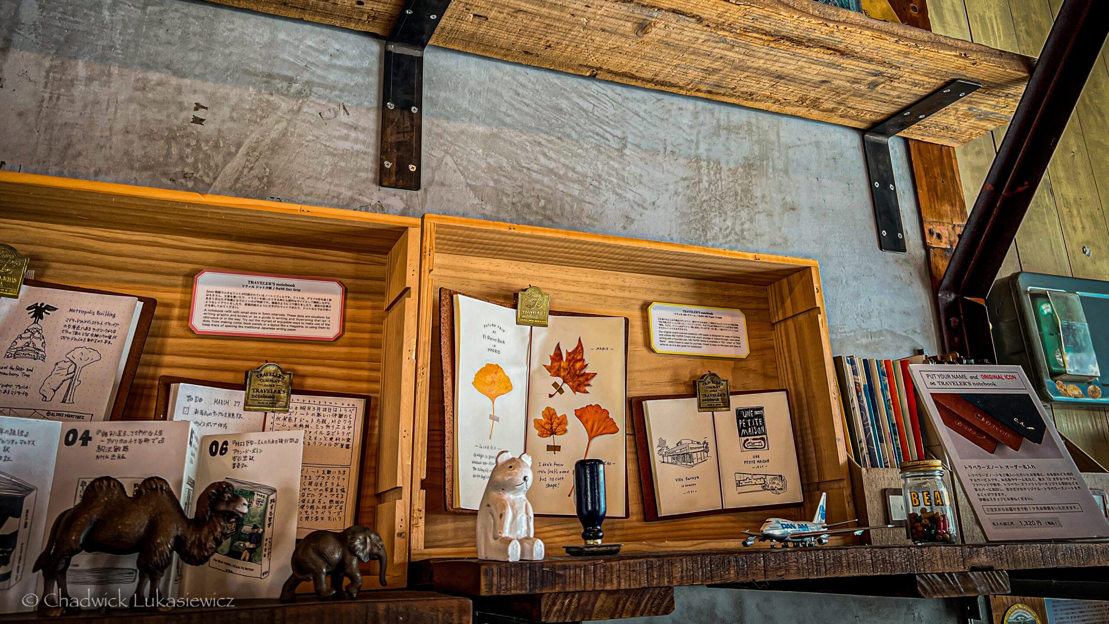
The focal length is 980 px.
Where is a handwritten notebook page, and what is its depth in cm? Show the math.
Pixel: (487, 392)
Edges: (476, 508), (494, 304)
Span in the image = √((494 - 476)² + (508 - 304)²) = 205 px
True span ≈ 20.2 cm
Depth = focal length × true span / span in the image = 980 × 20.2 / 205 = 96.6 cm
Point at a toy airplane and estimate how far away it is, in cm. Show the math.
Pixel: (802, 530)
Edges: (743, 540), (892, 524)
Span in the image = √((892 - 743)² + (540 - 524)²) = 150 px
True span ≈ 14.1 cm
Depth = focal length × true span / span in the image = 980 × 14.1 / 150 = 92.1 cm
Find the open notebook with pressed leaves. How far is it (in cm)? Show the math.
Pixel: (533, 399)
Edges: (442, 290), (626, 517)
Span in the image = √((626 - 442)² + (517 - 290)²) = 292 px
True span ≈ 29.5 cm
Depth = focal length × true span / span in the image = 980 × 29.5 / 292 = 99.0 cm
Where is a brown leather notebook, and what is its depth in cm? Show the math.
Pixel: (133, 347)
Edges: (95, 289), (122, 418)
Span in the image = √((122 - 95)² + (418 - 289)²) = 132 px
True span ≈ 11.6 cm
Depth = focal length × true span / span in the image = 980 × 11.6 / 132 = 86.1 cm
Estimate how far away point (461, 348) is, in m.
0.958
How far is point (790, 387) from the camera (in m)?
1.095
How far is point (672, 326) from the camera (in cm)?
108.3
